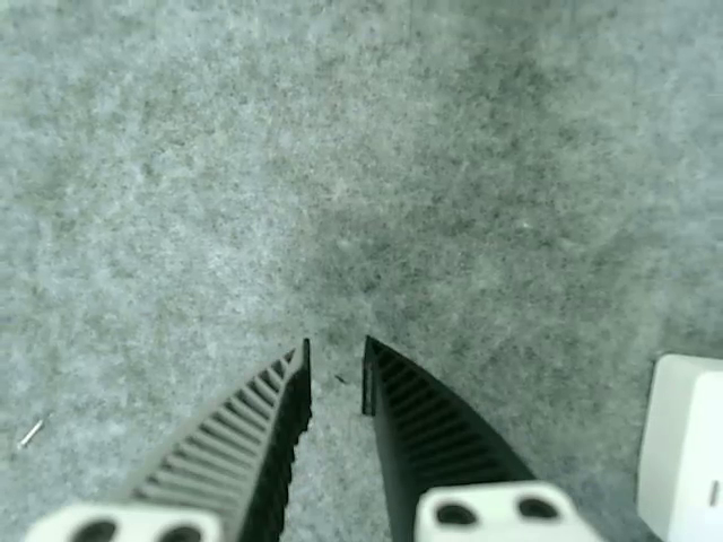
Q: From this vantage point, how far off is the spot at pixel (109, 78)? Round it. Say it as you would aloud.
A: Fourteen centimetres.
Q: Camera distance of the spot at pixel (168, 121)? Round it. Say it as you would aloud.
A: Fourteen centimetres.
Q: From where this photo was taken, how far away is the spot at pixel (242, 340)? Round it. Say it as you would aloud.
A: Fourteen centimetres.
